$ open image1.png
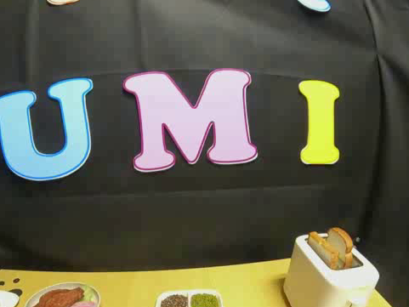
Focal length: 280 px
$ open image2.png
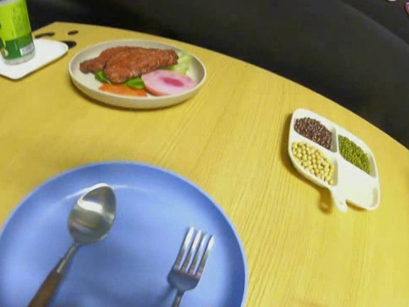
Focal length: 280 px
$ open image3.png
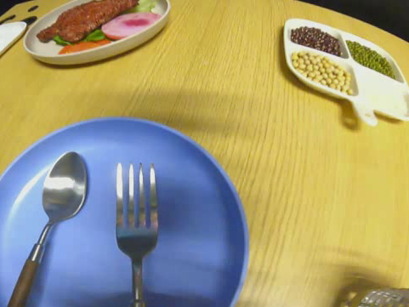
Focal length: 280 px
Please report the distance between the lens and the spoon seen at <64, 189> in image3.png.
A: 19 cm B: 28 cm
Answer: A
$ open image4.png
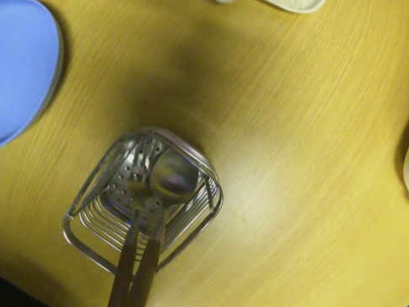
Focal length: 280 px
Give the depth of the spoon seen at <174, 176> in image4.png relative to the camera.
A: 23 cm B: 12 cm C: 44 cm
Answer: A
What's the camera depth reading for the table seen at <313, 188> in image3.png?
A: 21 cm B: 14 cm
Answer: A
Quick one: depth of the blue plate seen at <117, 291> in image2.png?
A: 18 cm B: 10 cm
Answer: A
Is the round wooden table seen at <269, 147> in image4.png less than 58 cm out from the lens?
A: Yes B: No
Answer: A
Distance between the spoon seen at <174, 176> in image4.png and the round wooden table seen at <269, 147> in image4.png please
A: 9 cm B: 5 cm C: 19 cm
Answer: A
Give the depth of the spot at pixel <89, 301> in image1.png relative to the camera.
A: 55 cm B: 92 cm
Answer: A
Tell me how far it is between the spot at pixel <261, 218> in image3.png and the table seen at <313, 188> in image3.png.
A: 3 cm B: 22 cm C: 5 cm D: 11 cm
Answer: C
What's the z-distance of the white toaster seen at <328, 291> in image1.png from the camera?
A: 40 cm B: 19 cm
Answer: A
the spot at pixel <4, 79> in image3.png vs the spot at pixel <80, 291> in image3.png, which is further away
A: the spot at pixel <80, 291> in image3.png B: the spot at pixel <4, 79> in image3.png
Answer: B
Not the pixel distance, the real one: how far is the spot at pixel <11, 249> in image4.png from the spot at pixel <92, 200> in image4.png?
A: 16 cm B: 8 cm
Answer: A
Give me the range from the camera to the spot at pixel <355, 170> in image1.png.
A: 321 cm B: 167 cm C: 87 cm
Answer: C
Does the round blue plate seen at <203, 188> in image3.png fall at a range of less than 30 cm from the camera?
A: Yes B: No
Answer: A
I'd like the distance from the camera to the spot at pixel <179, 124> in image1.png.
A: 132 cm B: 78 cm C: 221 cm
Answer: B
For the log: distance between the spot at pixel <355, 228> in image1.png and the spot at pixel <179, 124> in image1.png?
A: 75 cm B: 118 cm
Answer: A
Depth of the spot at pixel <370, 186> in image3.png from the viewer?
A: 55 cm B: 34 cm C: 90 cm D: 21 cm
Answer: D
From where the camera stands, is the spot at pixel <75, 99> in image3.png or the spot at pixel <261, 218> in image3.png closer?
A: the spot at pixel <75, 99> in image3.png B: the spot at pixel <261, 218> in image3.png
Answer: B
